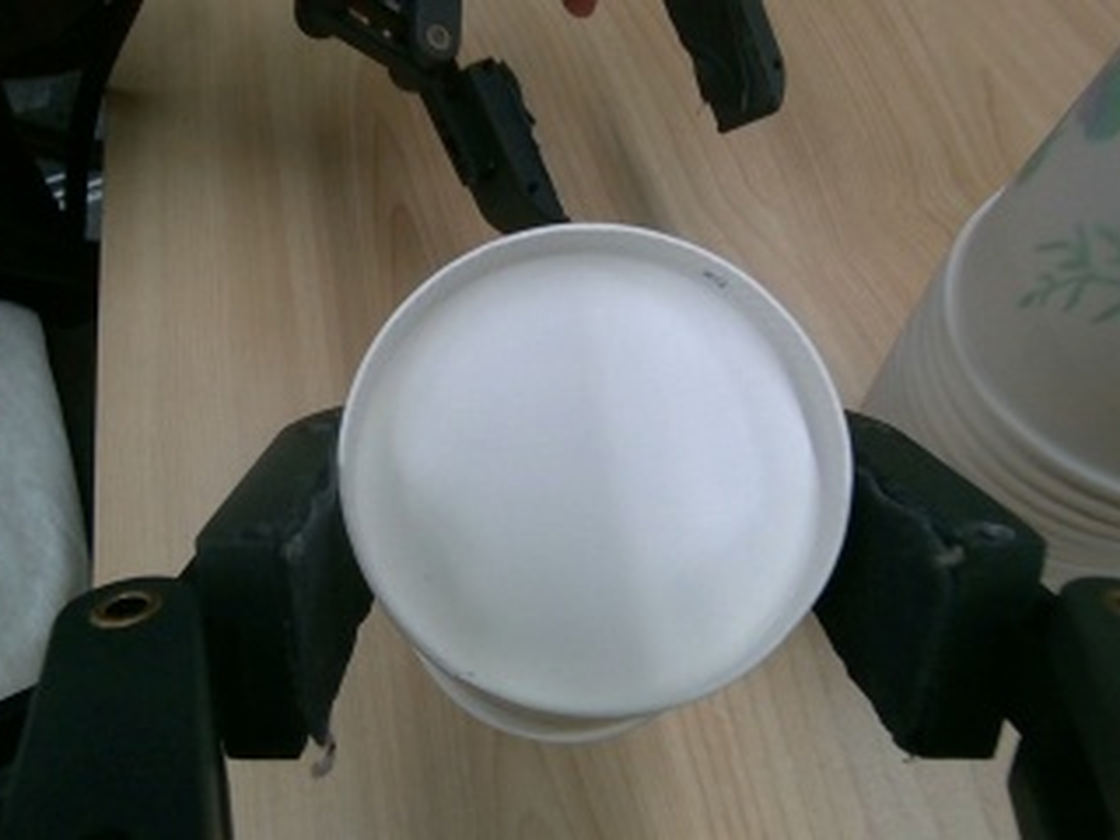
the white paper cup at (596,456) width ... 5.1 centimetres
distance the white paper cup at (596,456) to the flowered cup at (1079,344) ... 7.7 centimetres
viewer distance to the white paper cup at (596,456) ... 7.8 centimetres
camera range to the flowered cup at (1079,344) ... 10.5 centimetres
